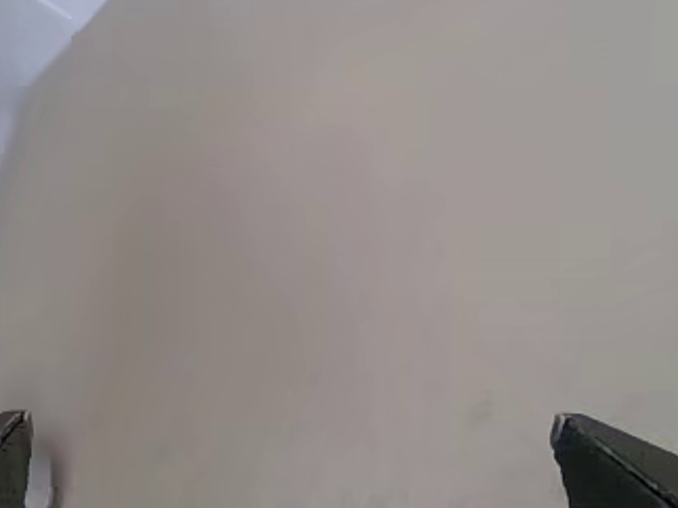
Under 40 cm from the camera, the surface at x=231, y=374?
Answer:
Yep
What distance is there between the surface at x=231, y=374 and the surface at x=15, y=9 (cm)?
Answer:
~61.8 cm
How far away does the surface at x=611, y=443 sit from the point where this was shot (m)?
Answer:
It's about 0.098 m away.
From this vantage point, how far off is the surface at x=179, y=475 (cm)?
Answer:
Estimated at 32.1 cm.
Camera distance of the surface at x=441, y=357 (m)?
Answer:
I'd estimate 0.245 m.
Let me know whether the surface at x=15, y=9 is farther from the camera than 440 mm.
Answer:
Yep
